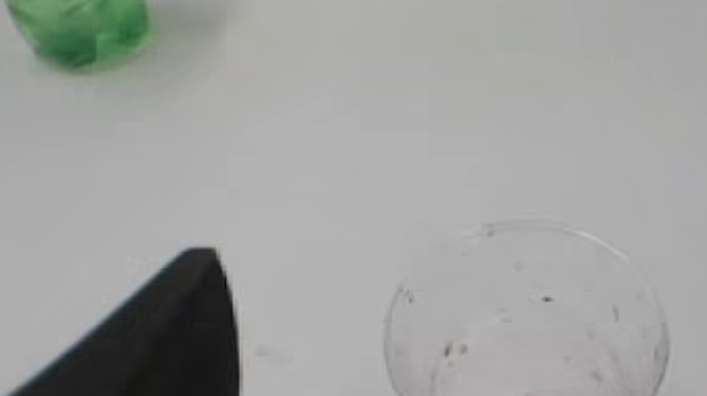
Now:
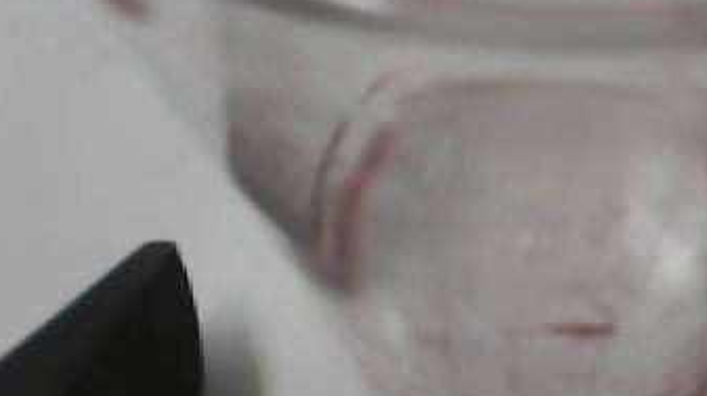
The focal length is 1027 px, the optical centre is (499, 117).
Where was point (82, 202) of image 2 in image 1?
out of view
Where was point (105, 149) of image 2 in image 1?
out of view
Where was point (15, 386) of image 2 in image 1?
on the gripper
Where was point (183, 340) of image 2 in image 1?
on the gripper
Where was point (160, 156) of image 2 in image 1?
out of view
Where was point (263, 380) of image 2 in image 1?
out of view
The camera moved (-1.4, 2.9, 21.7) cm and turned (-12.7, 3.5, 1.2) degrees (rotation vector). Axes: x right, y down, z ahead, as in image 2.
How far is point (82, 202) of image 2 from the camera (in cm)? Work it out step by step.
Same point in image 1: out of view, so can't triangulate
Depth by eye ≈ 13.3 cm
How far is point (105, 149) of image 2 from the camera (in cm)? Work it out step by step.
Same point in image 1: out of view, so can't triangulate
Depth by eye ≈ 13.7 cm
